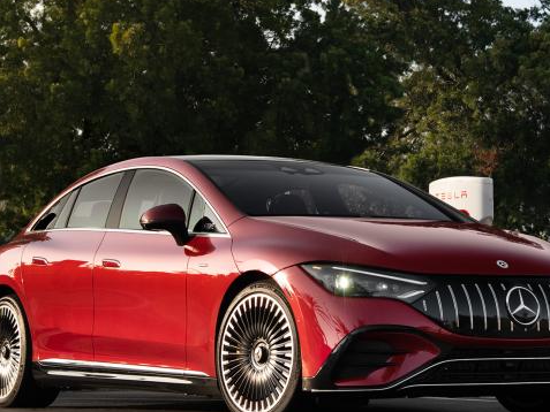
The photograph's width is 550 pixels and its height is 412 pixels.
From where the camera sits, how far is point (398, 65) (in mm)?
43885

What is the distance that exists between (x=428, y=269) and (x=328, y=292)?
20.8 inches

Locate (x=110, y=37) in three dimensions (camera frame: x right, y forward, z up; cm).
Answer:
(-376, 3520, 385)

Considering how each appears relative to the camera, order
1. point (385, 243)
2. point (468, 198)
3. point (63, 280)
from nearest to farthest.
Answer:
point (385, 243), point (63, 280), point (468, 198)

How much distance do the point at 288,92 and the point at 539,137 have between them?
31.8 feet

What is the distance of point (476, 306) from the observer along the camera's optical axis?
26.0 feet

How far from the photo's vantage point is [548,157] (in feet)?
144

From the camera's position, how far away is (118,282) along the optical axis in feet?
30.8

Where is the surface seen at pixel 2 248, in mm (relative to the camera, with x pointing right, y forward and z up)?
(-1937, 11002, -300)

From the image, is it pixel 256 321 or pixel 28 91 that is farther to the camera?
pixel 28 91

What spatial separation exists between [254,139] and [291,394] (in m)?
29.2

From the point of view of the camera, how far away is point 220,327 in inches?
336

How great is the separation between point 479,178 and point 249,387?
432 inches

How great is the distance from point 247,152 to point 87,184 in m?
26.7

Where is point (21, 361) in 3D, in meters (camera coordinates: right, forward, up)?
(-1.70, 10.37, -1.05)

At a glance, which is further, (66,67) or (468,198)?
(66,67)

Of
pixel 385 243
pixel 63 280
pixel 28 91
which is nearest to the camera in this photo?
pixel 385 243

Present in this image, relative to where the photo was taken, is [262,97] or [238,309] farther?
[262,97]

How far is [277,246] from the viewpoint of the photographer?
827 centimetres

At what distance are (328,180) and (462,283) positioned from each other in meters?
1.83

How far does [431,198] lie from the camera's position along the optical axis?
9906mm

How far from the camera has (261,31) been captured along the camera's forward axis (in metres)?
39.3

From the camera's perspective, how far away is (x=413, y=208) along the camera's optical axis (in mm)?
9500
